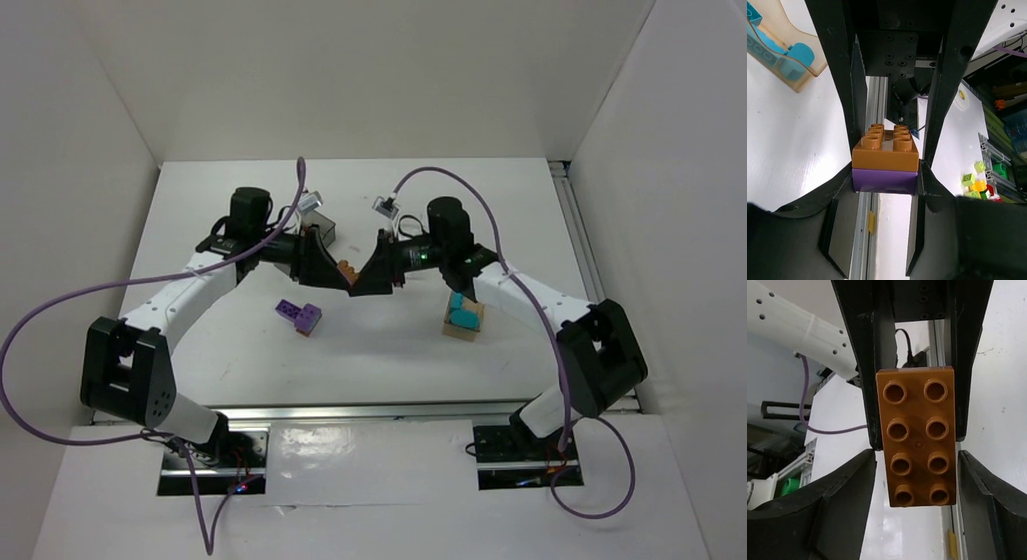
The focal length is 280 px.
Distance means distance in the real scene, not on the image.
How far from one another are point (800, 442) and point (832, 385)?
2531mm

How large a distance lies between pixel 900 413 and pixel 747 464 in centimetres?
245.2

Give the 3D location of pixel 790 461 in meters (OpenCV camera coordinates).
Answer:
(-0.906, 0.393, 2.784)

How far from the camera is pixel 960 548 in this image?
1.200 ft

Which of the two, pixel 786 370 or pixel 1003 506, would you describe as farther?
pixel 786 370

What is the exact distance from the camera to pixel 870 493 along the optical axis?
134 millimetres

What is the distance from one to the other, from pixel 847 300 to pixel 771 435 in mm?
3303

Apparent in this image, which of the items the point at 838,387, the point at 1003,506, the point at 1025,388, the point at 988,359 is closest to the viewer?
the point at 1003,506

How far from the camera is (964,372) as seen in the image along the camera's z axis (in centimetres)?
12.0

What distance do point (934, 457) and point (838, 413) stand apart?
0.76 metres

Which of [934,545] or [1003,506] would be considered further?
[934,545]

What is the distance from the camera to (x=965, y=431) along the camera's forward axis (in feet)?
0.43

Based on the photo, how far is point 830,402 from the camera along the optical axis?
0.94 metres

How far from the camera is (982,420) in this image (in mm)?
404

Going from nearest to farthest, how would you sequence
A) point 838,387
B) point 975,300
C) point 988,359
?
point 975,300
point 988,359
point 838,387

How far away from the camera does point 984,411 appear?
0.41 metres

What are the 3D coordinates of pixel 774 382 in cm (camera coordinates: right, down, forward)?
(-107.6, -36.2, 286.1)

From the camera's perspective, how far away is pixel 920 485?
0.12 meters

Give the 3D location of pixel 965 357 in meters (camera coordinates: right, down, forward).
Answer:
(0.034, -0.027, 0.118)

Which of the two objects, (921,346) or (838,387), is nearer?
(921,346)

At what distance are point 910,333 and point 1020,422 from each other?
40.1 centimetres

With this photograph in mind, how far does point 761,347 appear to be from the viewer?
8.931ft

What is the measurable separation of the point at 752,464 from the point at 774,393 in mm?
836
